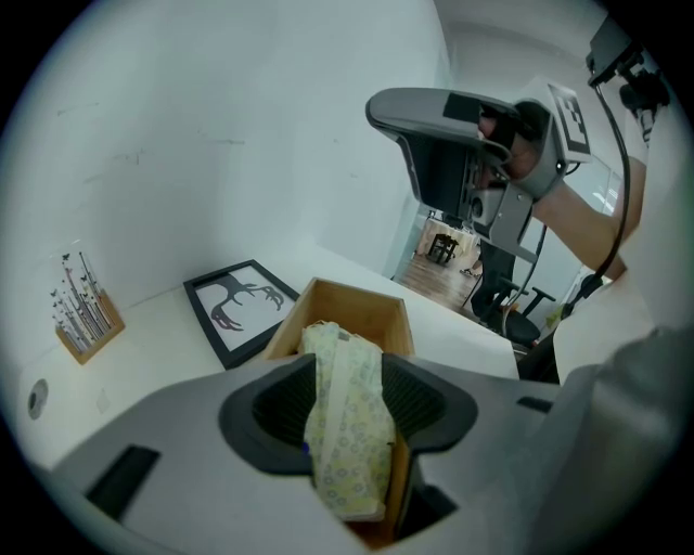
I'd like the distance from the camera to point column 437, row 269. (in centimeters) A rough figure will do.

260 centimeters

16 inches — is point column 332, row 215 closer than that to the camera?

No

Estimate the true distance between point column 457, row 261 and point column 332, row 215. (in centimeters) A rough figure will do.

364 centimeters

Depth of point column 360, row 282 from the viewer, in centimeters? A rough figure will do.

37 centimeters

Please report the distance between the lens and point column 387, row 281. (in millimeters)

392 millimeters

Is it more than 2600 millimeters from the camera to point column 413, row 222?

No

